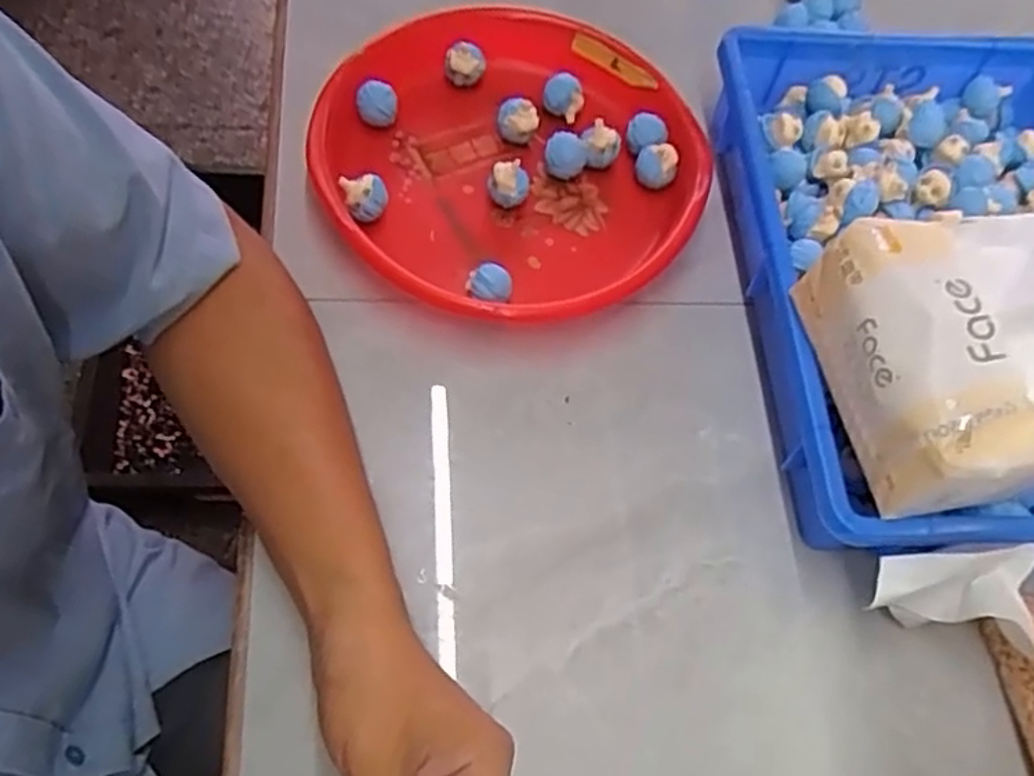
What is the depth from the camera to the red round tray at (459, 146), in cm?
53.5
